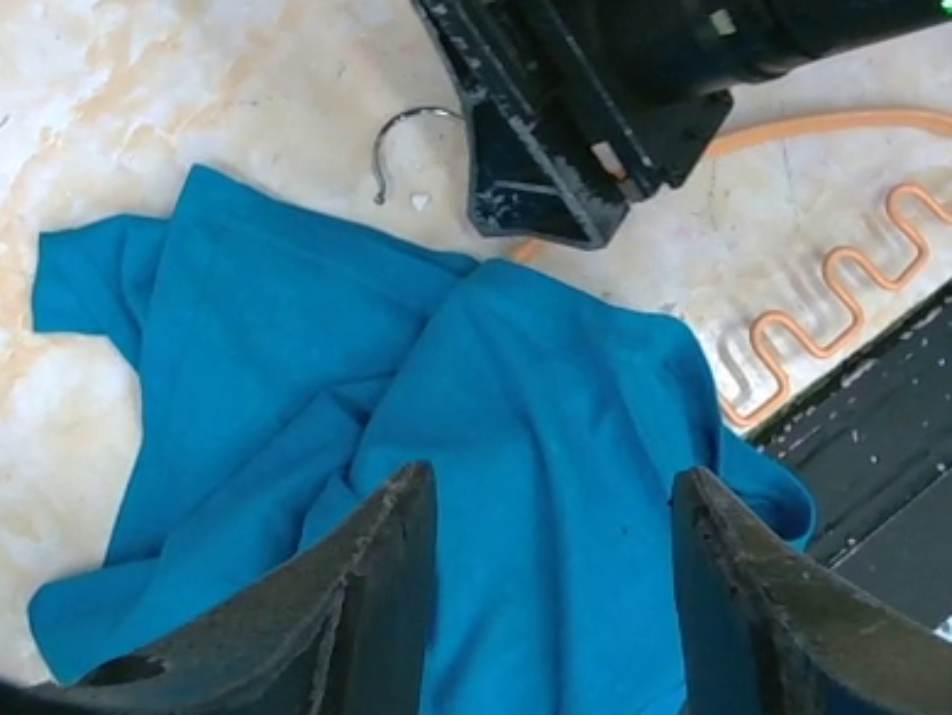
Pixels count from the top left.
Prompt: Is the silver hook at <425, 111> to the gripper's left or to its right?
Response: Left

Prompt: How far ahead of your fingertips is the silver hook at <425, 111>, counting only the way the gripper faces?
Response: Roughly 27 cm

